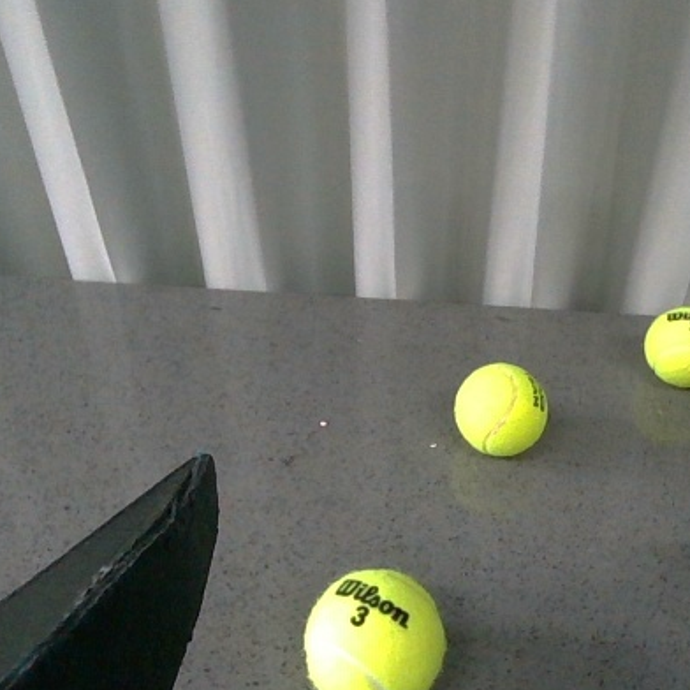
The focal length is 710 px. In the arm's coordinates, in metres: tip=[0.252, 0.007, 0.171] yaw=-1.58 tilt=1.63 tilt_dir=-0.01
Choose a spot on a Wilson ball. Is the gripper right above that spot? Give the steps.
Wilson ball: pixel (372, 641)
Going straight down, the gripper lands: below the picture
Gap right in the picture ≈ -0.031 m
Gap up in the picture ≈ 0.144 m
Picture right, in the arm's axes = (cos(yaw), sin(yaw)) = (cos(-1.58), sin(-1.58)) = (-0.009, -1.000)
Picture up, in the arm's axes = (-sin(yaw), cos(yaw)) = (1.000, -0.009)
Move = gap right × picture right + gap up × picture up = -0.031 × (-0.009, -1.000) + 0.144 × (1.000, -0.009) = (0.144, 0.030) m
New position = tip + move = (0.252, 0.007) + (0.144, 0.030) = (0.396, 0.037) m
Length of the move = √(0.144² + 0.030²) = 0.147 m
Lined up (within 0.02 m)? 0.147 ≥ 0.02, so no
